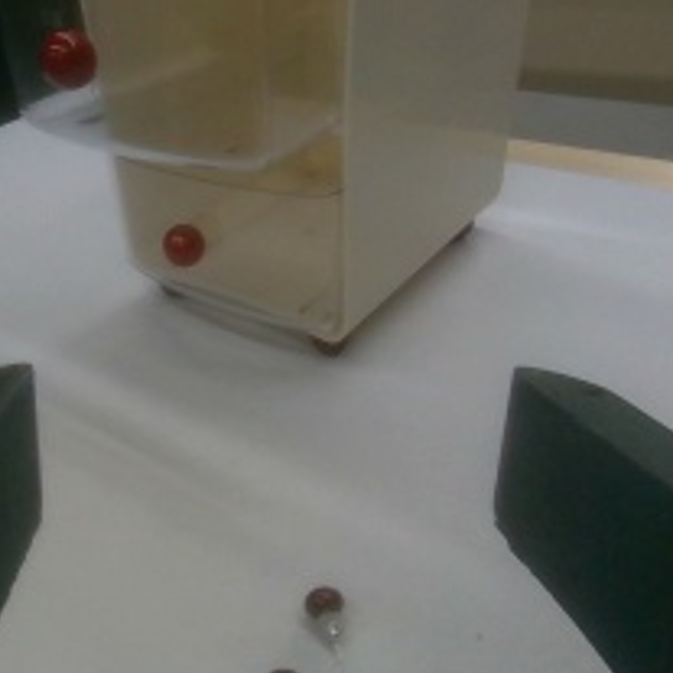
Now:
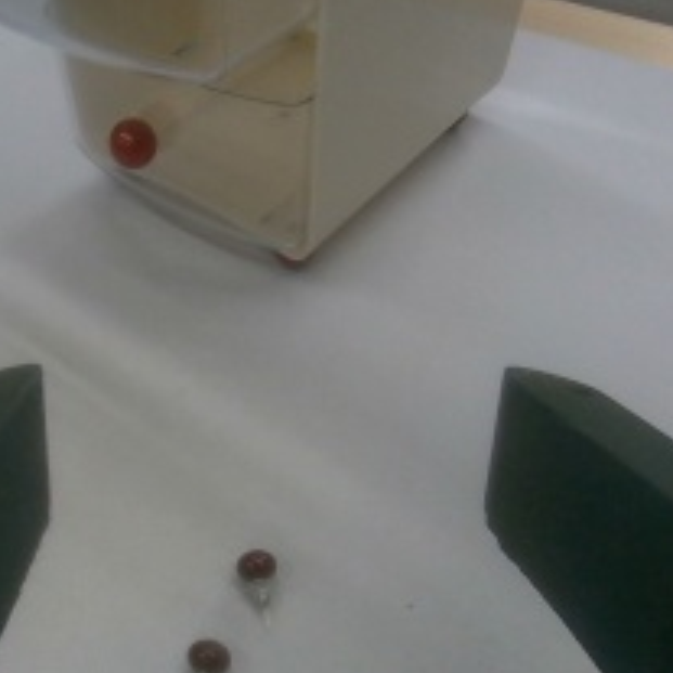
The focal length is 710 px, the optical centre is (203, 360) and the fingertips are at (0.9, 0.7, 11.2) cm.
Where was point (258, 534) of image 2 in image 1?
[321, 576]
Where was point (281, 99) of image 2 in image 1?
[313, 194]
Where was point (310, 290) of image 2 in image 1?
[347, 372]
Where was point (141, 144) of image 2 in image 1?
[191, 245]
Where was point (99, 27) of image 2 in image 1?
[154, 134]
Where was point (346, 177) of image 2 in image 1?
[373, 267]
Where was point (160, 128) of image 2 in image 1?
[208, 234]
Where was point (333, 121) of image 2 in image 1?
[360, 213]
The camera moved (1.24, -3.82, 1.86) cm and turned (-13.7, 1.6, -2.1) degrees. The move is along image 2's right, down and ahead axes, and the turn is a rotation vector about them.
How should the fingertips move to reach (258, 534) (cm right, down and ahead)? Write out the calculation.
Same point in image 1: (321, 576)
Lens distortion: small
Corrected for the turn = (321, 576) rotated by (13.7, -1.6, 2.1) degrees = (292, 403)
Shift in y = 403 - 534 = -131 px
Pixels from centre = 403 - 360 = 43 px
Depth = (focal length * move down - pixels from centre * move ahead) / shift = (710 * (-3.82) - 43 * 1.86) / (-131) = (-2712.2 - 79.98) / (-131) = -2792.18 / (-131) = 21.3 cm
Right of the camera = (x - centre x) * depth / focal length = (258 - 203) * 21.3 / 710 = 1.6 cm
Down from the camera = (y - centre y) * depth / focal length = (534 - 360) * 21.3 / 710 = 5.2 cm
Offset = (right, down, depth) - fingertips = (1.6, 5.2, 21.3) - (0.9, 0.7, 11.2) = (0.7, 4.5, 10.1) cm
Would the fingertips close on that exact spot? no
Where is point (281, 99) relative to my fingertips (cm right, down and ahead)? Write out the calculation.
Same point in image 1: (313, 194)
Lens distortion: small
Corrected for the turn = (313, 194) rotated by (13.7, -1.6, 2.1) degrees = (312, 6)
Shift in y = 6 - 99 = -93 px
Pixels from centre = 6 - 360 = -354 px
Depth = (focal length * move down - pixels from centre * move ahead) / shift = (710 * (-3.82) - (-354) * 1.86) / (-93) = (-2712.2 - (-658.44)) / (-93) = -2053.76 / (-93) = 22.1 cm
Right of the camera = (x - centre x) * depth / focal length = (281 - 203) * 22.1 / 710 = 2.4 cm
Down from the camera = (y - centre y) * depth / focal length = (99 - 360) * 22.1 / 710 = -8.1 cm
Offset = (right, down, depth) - fingertips = (2.4, -8.1, 22.1) - (0.9, 0.7, 11.2) = (1.5, -8.8, 10.9) cm
Would the fingertips close on that exact spot? no
